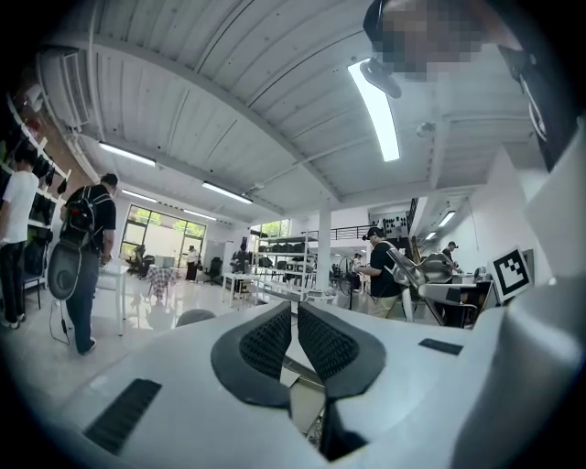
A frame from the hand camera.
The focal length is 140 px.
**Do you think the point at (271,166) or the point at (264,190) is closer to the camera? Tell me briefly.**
The point at (271,166) is in front.

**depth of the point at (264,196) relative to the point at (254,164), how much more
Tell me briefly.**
The gap is 1.2 meters.

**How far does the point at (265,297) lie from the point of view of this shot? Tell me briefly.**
3.6 meters from the camera.

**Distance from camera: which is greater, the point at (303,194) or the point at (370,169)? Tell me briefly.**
The point at (303,194), it's more distant.

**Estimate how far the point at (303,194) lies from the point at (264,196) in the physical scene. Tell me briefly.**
approx 1.0 meters

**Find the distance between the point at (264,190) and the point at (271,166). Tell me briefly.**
About 1.0 meters apart.

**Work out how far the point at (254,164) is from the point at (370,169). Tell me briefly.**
The distance is about 2.1 meters.

